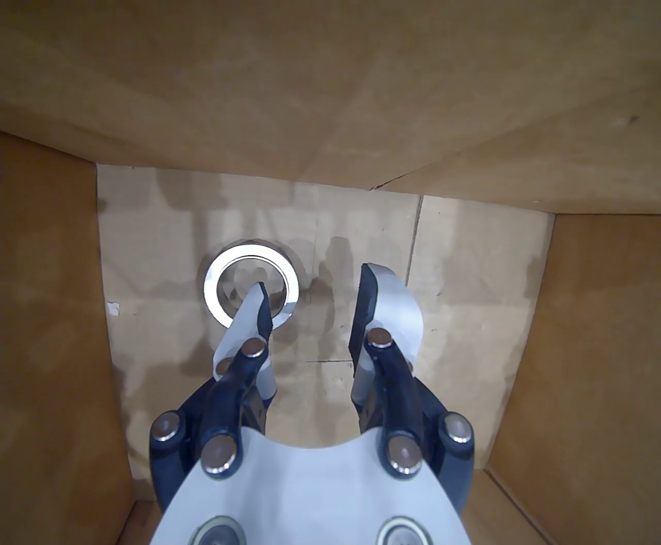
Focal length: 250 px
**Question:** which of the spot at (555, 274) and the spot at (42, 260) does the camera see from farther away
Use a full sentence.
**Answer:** Between the spot at (555, 274) and the spot at (42, 260), the one lying at greater depth is the spot at (555, 274).

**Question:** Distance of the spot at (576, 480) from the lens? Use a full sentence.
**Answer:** The spot at (576, 480) appears at a camera distance of 5.7in.

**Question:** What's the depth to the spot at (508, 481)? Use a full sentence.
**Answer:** The estimated depth of the spot at (508, 481) from the camera is 7.6in.

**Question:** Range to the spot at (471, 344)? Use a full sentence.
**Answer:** The range from the camera to the spot at (471, 344) is 7.3in.

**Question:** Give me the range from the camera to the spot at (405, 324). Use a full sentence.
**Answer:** Looking through the camera, the spot at (405, 324) is about 3.7in away.

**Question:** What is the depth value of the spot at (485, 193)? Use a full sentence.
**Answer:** Along the camera's viewing axis, the spot at (485, 193) is 5.3in out.

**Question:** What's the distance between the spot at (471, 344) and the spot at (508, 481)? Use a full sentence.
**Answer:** The 3D distance between the spot at (471, 344) and the spot at (508, 481) comes to 4.8in.

